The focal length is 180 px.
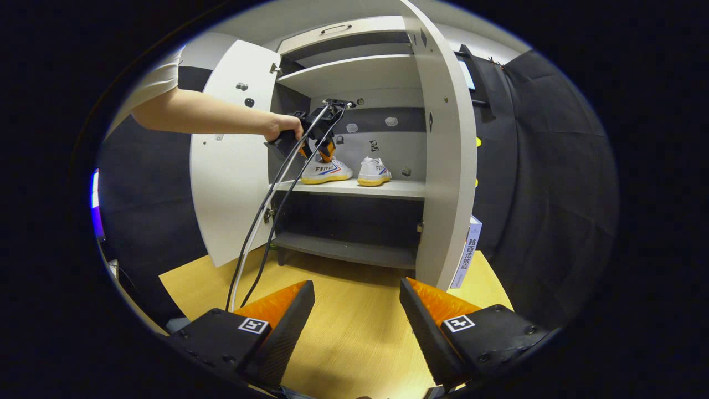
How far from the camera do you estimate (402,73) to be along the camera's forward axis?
440 mm

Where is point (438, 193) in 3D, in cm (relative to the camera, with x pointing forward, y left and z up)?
(22.4, -11.4, 1.7)

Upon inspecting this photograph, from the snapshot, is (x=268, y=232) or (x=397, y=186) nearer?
(x=397, y=186)

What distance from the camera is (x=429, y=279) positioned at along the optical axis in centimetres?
20.7

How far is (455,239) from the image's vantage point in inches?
5.68

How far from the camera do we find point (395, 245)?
0.520 meters

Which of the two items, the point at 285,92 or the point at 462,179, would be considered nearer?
the point at 462,179

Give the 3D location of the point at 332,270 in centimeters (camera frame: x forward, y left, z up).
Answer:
(59.1, 8.3, -26.8)

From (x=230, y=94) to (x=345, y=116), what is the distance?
0.478 meters

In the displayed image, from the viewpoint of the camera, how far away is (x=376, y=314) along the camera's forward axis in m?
0.370

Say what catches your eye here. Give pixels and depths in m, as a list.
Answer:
- wooden floor (354, 332): 0.308 m
- white box (468, 249): 0.450 m
- shelf (388, 189): 0.403 m

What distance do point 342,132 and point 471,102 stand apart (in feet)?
2.133

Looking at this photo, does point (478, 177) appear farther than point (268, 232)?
Yes

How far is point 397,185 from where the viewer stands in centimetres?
46.8

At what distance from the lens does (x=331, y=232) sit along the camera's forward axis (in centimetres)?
63.8

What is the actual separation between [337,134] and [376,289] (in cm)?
67.7

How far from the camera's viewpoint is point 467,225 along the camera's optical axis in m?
0.137

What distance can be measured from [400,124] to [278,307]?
700 millimetres
